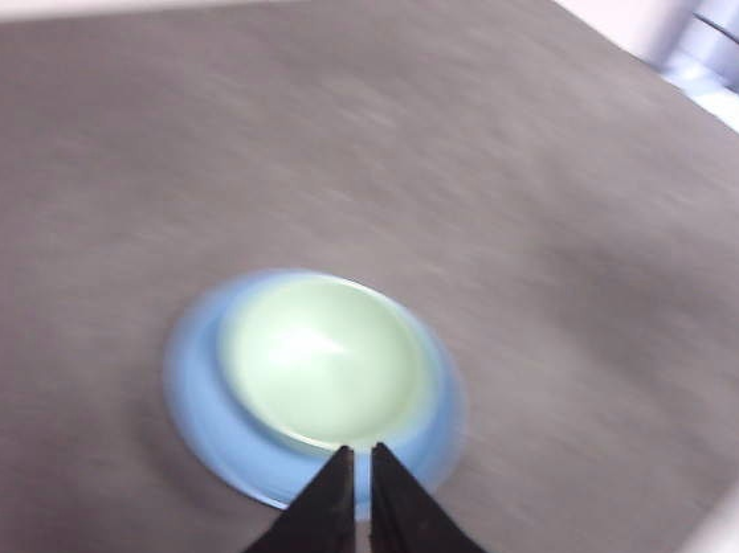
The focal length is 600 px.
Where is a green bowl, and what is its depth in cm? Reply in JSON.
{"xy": [325, 363], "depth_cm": 45.9}
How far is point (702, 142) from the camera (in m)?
0.858
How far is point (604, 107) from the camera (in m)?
0.859
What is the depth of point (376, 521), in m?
0.103
